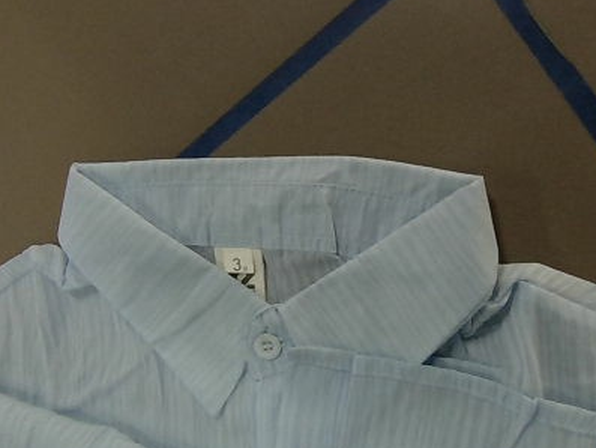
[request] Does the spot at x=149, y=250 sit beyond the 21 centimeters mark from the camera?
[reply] yes
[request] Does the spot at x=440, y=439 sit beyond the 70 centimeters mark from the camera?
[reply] no
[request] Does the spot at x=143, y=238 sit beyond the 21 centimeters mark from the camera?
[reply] yes
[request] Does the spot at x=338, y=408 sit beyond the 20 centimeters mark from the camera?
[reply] yes
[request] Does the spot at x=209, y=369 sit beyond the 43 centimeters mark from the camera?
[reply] no
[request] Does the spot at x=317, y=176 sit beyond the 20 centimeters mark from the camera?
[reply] yes
